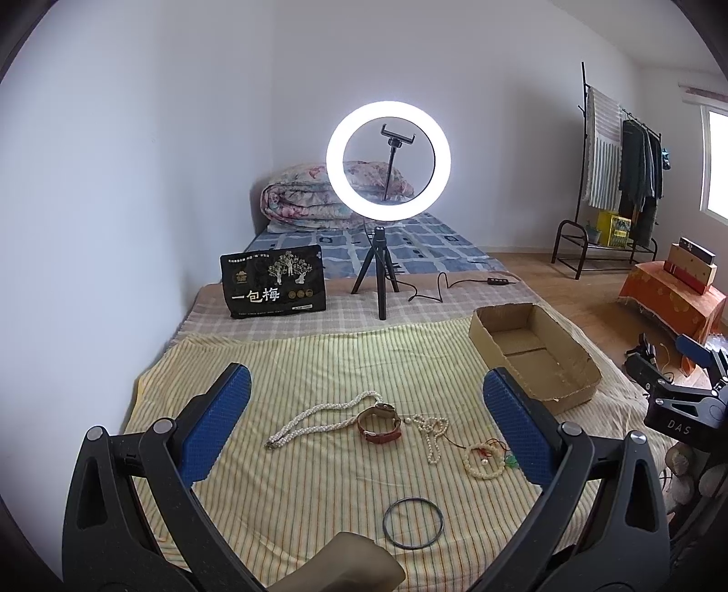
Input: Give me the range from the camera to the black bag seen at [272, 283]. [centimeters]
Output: 60.3 cm.
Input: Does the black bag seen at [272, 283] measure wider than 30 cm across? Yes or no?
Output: No.
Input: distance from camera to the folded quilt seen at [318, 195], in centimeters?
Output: 125.7 cm.
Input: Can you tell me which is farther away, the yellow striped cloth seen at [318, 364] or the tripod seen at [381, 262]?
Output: The tripod.
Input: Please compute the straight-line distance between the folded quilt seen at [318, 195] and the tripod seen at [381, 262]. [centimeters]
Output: 77.6 cm.
